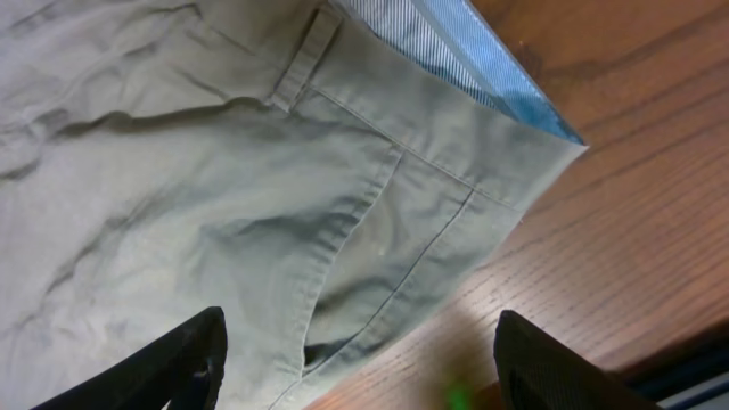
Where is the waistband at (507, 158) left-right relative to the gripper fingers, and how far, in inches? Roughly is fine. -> Taken left-right from the claw, the waistband at (507, 158) is located 3 inches to the right.
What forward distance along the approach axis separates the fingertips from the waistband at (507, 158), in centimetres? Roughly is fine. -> Counting only the direction the gripper points, the waistband at (507, 158) is ahead of the jaw tips by 11 centimetres.
